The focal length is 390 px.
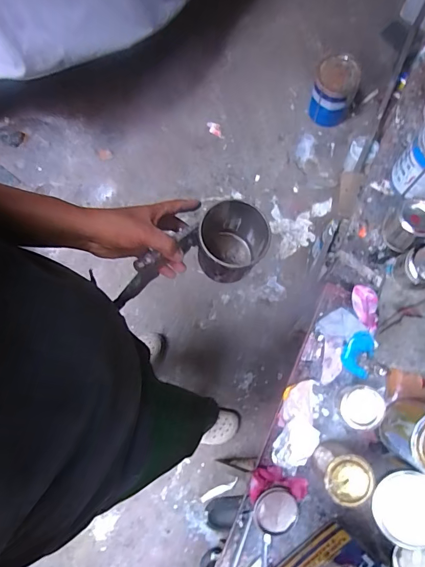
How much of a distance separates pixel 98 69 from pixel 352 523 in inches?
70.65

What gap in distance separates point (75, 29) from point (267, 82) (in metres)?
0.769

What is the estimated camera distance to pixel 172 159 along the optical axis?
5.125 ft

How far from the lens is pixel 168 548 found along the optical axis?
1246mm

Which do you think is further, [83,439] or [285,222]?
[285,222]

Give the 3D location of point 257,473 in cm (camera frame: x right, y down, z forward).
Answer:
(8.0, 33.5, 67.4)

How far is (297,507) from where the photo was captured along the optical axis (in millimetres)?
652

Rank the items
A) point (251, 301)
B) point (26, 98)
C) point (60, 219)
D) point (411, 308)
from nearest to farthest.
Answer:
point (60, 219), point (411, 308), point (251, 301), point (26, 98)

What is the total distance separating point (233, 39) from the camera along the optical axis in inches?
62.06

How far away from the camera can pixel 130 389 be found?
454 mm

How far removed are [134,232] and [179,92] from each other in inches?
52.04

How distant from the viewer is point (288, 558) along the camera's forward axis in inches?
25.02

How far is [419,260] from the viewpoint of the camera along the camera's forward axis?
0.636 meters

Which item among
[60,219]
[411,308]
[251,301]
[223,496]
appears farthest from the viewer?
[251,301]

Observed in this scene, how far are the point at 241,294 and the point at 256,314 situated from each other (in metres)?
0.093

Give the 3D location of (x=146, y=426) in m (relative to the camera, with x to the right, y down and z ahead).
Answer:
(-0.091, 0.198, 0.540)

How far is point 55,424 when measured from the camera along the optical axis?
0.994ft

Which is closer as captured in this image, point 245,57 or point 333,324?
point 333,324

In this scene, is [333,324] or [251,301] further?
[251,301]

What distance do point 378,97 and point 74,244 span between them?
1430mm

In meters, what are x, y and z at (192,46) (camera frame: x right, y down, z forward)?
(-0.076, -0.944, 1.603)

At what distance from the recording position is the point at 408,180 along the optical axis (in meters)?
0.691

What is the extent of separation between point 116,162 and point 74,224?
1199 millimetres
